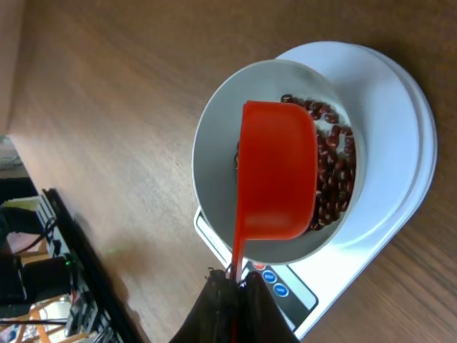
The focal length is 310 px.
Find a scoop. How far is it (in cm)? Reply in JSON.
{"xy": [276, 166], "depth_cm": 9.9}
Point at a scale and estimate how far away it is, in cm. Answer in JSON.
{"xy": [379, 90], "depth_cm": 18.5}
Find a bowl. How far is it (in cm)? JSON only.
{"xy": [270, 78], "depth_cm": 19.9}
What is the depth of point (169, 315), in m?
0.387
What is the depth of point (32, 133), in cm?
71.1
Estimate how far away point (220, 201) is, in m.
0.226
